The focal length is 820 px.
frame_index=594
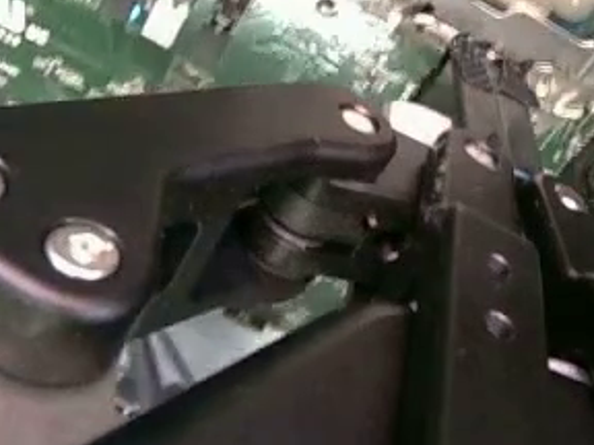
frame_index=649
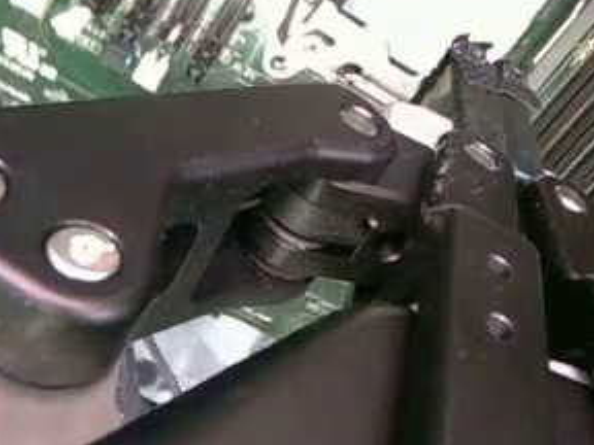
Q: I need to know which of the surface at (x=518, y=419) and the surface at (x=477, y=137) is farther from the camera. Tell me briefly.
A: My answer is the surface at (x=477, y=137).
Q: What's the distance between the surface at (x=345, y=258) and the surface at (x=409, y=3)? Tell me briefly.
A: Just about 12.1 cm.
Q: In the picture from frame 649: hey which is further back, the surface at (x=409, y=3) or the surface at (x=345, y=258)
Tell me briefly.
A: The surface at (x=409, y=3) is the farther one.
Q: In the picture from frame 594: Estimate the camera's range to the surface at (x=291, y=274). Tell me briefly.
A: About 11.2 cm.
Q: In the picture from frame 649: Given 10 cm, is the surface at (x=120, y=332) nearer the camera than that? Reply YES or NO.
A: YES
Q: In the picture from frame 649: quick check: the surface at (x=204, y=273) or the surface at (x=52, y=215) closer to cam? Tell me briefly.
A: The surface at (x=52, y=215) is in front.
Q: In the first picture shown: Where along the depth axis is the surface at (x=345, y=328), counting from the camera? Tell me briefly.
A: It's about 8.4 cm away.
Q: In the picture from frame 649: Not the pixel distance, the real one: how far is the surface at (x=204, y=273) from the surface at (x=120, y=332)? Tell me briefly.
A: Just about 3.3 cm.
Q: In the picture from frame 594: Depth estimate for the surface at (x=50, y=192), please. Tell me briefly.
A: Close to 7.7 cm.
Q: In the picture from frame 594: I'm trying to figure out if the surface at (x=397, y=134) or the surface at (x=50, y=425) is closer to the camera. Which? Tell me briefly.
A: The surface at (x=50, y=425) is nearer.
